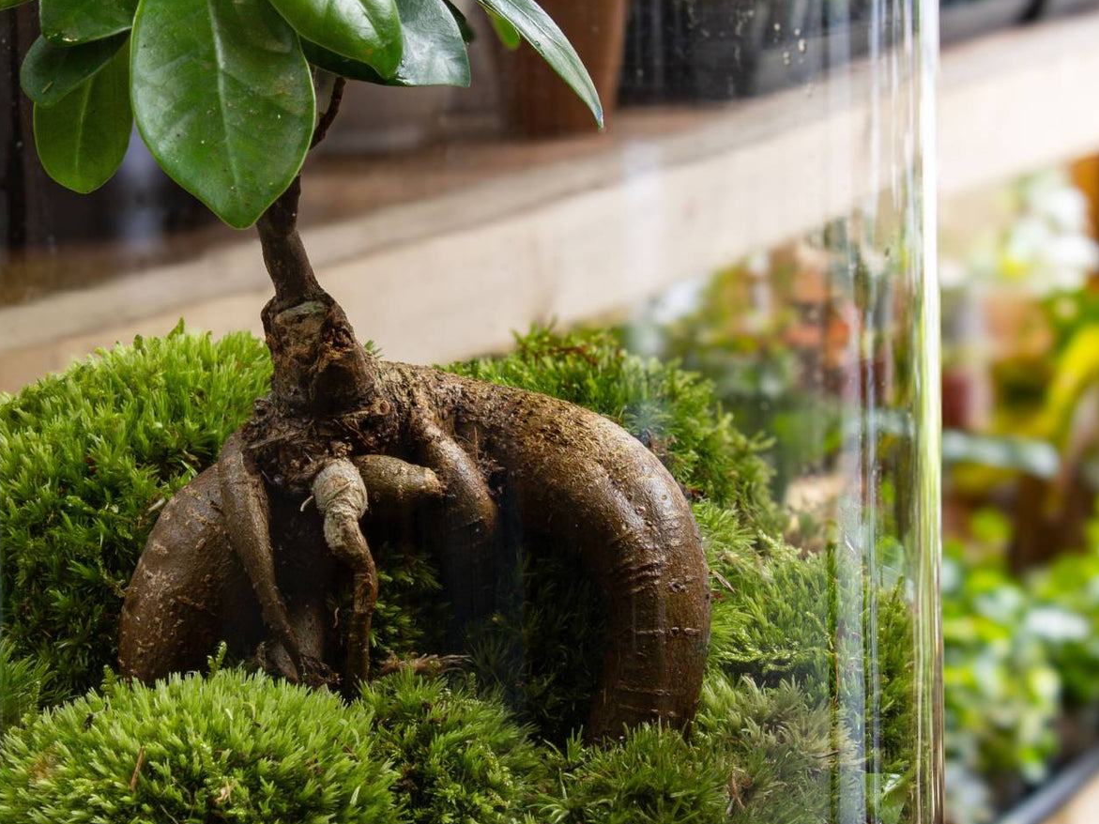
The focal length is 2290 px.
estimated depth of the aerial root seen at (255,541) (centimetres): 40.6
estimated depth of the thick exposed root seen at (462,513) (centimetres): 41.1
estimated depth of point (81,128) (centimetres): 41.0
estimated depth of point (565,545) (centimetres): 41.7
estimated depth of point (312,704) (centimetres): 39.3
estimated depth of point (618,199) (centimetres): 55.9
